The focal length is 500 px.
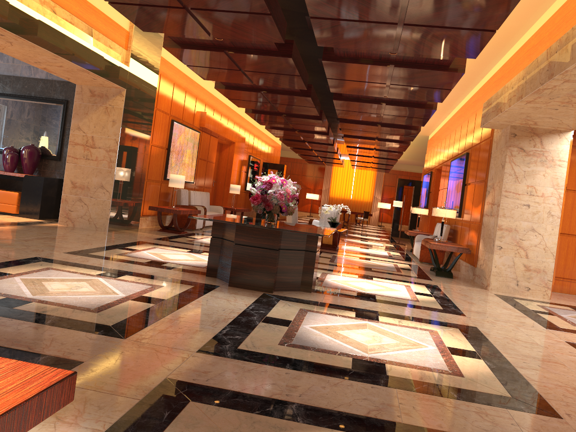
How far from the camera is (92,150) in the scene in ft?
31.4

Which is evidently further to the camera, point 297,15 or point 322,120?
point 322,120

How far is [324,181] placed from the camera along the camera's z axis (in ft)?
108

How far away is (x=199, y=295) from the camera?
5023mm

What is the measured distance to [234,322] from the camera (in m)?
4.17

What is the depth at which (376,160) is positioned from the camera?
2290 centimetres

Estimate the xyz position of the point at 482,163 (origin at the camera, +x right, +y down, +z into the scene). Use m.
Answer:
(3.74, -0.63, 9.60)

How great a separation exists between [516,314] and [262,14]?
194 inches

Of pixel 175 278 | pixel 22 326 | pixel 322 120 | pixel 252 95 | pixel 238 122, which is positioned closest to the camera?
pixel 22 326

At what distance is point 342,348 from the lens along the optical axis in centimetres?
383

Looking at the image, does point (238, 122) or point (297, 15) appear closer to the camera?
point (297, 15)

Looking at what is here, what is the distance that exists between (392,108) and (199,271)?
20.4ft

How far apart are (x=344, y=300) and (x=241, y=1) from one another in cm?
366

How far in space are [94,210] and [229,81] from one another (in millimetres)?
3674

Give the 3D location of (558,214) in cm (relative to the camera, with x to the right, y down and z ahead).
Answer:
(435, 29, 802)

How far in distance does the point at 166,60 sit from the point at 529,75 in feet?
25.7

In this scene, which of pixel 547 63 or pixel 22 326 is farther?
pixel 547 63

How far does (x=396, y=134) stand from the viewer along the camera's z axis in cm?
1424

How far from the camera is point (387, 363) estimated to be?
3594mm

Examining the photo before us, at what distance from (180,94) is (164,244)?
498 centimetres

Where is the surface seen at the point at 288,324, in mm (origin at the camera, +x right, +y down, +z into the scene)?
(7, 1118, 4327)

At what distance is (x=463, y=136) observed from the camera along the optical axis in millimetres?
11969

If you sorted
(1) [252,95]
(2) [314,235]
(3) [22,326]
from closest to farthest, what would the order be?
(3) [22,326] < (2) [314,235] < (1) [252,95]
